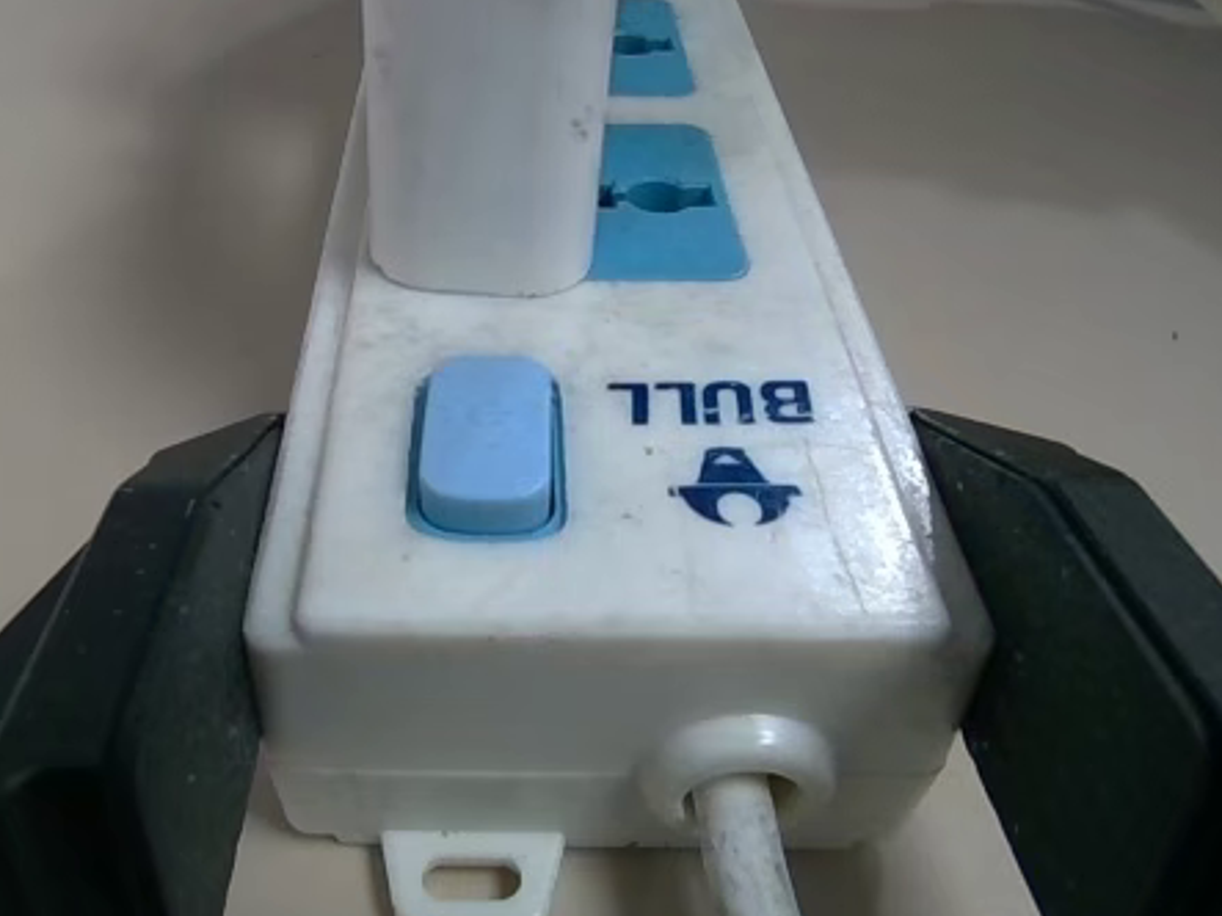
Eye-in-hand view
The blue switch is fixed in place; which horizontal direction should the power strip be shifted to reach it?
left
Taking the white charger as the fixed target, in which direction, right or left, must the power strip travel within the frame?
left
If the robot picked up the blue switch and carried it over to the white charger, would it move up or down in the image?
up
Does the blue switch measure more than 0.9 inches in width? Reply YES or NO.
NO
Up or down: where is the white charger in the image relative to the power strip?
up
